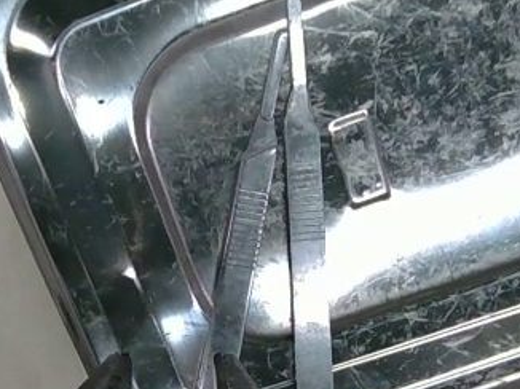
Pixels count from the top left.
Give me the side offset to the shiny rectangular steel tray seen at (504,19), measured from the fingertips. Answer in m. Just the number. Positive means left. -0.086
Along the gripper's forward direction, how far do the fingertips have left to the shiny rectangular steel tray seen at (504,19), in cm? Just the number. 7.2
